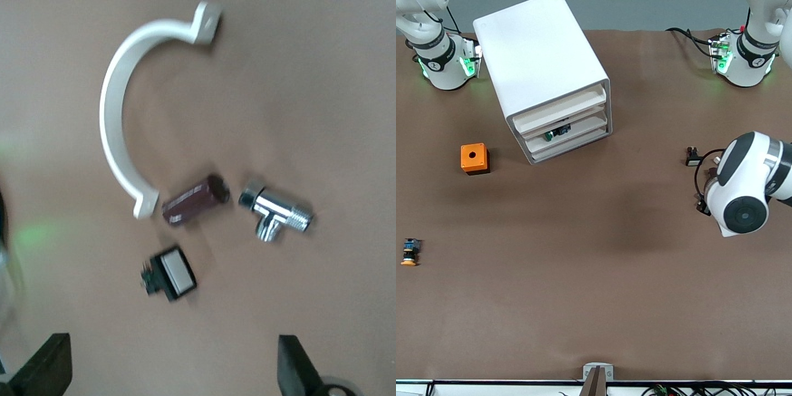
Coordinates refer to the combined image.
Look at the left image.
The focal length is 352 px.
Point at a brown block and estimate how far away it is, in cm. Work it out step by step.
Position in the image: (194, 200)
Edges: (165, 220), (224, 184)
Size in the image = √((224 - 165)² + (220 - 184)²) = 69 px
Actual size ≈ 6.6 cm
Depth = focal length × actual size / size in the image = 352 × 6.6 / 69 = 33.7 cm
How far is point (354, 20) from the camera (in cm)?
23.5
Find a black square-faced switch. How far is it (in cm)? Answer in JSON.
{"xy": [168, 274], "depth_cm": 34.7}
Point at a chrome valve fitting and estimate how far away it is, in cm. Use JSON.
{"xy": [275, 209], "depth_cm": 27.7}
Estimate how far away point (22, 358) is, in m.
0.65
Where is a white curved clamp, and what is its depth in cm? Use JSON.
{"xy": [114, 118], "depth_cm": 36.3}
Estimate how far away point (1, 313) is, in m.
0.65
